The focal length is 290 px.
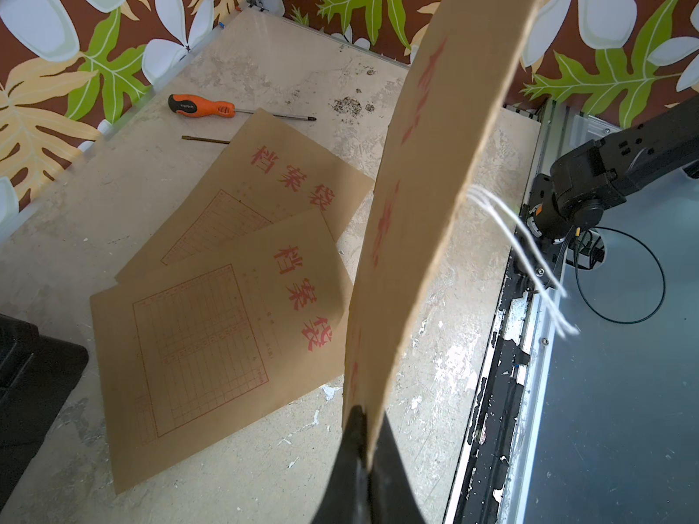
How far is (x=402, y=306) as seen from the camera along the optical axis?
76 millimetres

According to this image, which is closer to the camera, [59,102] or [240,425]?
[240,425]

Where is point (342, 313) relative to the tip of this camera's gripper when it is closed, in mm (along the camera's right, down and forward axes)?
(-16, 19, 324)

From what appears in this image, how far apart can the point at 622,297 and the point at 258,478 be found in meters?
0.580

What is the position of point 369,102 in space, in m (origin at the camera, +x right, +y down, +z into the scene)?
(0.043, -0.300, 0.584)

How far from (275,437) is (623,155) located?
0.533 m

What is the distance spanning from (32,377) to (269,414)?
0.243 metres

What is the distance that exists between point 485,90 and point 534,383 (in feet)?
1.480

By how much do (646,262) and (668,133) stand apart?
0.858ft

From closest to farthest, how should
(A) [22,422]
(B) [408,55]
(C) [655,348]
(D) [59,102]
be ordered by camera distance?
(A) [22,422] → (C) [655,348] → (D) [59,102] → (B) [408,55]

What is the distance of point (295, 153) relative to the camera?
1.661 feet

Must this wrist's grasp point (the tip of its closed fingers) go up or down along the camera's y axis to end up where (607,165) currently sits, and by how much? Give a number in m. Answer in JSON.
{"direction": "up", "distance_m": 0.161}

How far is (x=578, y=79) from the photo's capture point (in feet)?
1.768

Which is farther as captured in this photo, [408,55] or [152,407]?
[408,55]

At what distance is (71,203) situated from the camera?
49.3 centimetres

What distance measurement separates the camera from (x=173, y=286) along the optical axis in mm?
437

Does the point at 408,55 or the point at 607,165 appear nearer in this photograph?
the point at 607,165

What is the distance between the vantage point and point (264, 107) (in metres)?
0.574

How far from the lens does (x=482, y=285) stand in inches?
17.58

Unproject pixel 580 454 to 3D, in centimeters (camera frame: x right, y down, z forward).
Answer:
(30.2, 23.5, 36.3)

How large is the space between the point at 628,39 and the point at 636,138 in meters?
0.288

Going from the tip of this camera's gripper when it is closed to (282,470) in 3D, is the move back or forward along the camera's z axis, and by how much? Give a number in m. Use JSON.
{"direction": "forward", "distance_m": 0.266}

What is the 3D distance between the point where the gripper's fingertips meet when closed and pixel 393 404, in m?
0.323

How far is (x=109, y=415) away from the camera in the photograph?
380mm

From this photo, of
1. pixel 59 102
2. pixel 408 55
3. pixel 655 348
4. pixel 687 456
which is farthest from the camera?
pixel 408 55

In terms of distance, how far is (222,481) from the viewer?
0.358 meters

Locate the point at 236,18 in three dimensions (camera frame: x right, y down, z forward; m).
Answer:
(-0.253, -0.516, 0.678)
